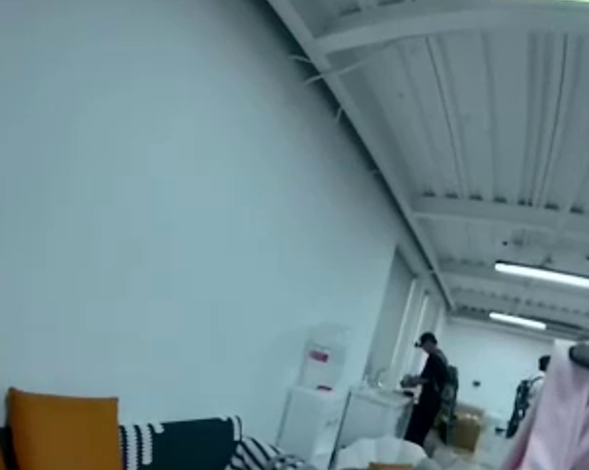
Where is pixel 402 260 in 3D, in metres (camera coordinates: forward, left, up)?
(4.032, -1.530, -0.314)

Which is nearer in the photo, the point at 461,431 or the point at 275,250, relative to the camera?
the point at 275,250

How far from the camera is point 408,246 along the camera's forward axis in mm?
3593

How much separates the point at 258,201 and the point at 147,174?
618 millimetres

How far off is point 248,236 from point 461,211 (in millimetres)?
2178

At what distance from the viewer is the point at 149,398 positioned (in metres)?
1.108

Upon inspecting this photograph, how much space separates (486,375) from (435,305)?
5.689 feet

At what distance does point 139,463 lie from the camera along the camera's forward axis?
3.056 ft

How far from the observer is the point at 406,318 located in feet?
14.035

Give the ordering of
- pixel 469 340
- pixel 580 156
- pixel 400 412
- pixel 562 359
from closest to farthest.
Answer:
pixel 562 359 → pixel 580 156 → pixel 400 412 → pixel 469 340

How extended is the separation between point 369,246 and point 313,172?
1034mm

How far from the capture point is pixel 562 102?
1.389 meters

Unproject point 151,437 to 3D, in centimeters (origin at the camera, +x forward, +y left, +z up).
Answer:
(102.7, 66.2, -81.6)

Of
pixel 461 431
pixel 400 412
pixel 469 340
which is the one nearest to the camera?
pixel 400 412

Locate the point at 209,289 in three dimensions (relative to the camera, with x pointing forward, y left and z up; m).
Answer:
(1.415, 0.414, -0.249)

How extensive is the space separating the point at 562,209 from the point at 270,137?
2602 millimetres

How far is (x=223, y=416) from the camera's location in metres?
1.398

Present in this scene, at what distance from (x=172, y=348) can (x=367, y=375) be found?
2.676 m

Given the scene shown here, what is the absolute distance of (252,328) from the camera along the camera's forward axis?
161.2 cm

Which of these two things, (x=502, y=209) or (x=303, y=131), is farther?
(x=502, y=209)

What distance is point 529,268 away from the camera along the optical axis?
2722 millimetres

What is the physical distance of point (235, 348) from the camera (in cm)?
150.9

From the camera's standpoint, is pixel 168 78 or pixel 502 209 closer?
pixel 168 78
